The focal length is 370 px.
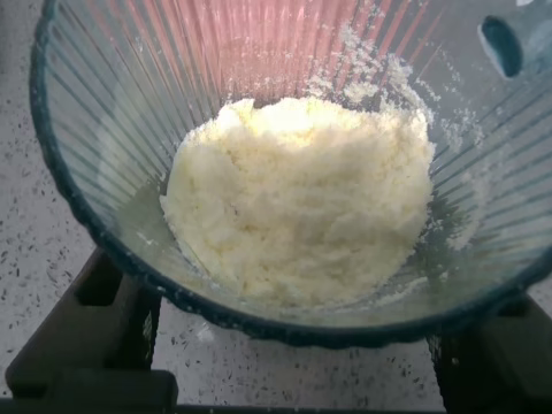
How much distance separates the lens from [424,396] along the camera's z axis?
0.214 meters

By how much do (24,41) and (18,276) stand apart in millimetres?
165

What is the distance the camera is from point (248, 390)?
197 millimetres

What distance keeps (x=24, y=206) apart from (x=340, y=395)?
209mm

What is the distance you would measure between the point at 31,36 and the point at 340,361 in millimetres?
295

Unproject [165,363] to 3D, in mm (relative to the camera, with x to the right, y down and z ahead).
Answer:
(-59, 83, 193)

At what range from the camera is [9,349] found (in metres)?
0.181

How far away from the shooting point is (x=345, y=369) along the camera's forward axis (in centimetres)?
21.1

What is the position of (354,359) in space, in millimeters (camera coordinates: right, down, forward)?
(45, 87, 214)

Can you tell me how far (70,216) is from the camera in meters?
0.211

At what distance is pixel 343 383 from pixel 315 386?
0.053ft

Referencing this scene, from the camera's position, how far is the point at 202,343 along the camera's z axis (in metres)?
0.201

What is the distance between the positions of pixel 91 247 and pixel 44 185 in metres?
0.049

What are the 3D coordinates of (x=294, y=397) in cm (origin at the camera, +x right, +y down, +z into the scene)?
(1.0, 10.3, 20.1)

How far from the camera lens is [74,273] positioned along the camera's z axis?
200 millimetres

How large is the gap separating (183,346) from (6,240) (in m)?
0.116

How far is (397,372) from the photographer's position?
21.6cm

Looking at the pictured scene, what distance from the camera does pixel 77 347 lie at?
0.224 ft
